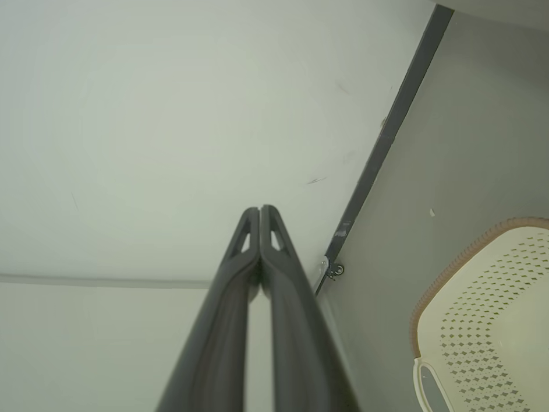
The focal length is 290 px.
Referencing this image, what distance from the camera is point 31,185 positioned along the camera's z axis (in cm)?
67.2

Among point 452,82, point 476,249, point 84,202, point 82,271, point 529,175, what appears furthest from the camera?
point 82,271

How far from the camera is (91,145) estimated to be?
0.640 metres

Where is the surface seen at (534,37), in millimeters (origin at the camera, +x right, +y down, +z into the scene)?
(395, -257, 455)

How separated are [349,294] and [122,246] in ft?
2.390

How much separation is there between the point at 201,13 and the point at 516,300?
68.9 centimetres

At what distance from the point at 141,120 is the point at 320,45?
41.5cm

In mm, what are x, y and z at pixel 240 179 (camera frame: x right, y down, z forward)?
(-92, -71, 772)

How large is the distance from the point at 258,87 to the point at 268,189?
0.280 metres

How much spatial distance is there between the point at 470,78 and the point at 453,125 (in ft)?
0.285

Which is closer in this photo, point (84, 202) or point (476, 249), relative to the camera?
point (476, 249)

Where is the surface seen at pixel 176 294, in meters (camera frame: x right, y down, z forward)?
(-0.335, 0.303, 0.961)

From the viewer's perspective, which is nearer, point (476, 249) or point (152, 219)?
point (476, 249)

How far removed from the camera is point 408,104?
713 mm

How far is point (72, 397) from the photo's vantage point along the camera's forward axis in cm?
66.6

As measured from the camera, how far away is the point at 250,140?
703mm

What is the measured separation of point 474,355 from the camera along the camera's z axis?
46.0 centimetres

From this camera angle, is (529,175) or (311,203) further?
(311,203)

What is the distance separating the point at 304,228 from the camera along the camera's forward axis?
0.934 meters

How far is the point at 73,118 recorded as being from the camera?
0.592 meters

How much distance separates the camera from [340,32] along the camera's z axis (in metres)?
0.585

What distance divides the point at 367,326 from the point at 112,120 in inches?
33.39

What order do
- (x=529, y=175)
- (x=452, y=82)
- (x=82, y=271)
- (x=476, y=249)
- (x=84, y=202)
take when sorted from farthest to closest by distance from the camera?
(x=82, y=271), (x=84, y=202), (x=452, y=82), (x=529, y=175), (x=476, y=249)
